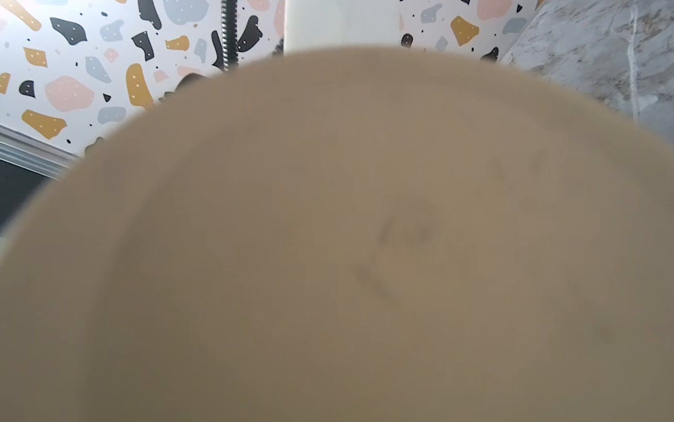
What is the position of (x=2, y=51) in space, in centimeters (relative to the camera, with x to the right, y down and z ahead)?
(-47.5, -21.6, 54.8)

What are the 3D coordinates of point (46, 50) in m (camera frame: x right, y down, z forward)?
(-0.422, -0.222, 0.553)

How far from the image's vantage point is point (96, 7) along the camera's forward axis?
0.528 meters

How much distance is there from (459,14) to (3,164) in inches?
34.35

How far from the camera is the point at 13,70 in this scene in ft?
1.843

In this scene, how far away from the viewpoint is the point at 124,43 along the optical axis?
556 mm

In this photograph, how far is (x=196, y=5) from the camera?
53.4cm

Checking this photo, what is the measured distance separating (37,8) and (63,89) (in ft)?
0.342

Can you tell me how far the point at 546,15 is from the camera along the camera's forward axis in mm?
469

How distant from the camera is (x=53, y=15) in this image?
0.530 m

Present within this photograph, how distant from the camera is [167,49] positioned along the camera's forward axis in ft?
1.851

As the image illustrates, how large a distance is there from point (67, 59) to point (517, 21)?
28.83 inches

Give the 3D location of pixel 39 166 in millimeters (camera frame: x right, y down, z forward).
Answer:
(-479, -71, 625)

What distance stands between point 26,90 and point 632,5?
2.770 feet

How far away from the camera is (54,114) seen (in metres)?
0.600

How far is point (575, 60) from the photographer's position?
395 mm
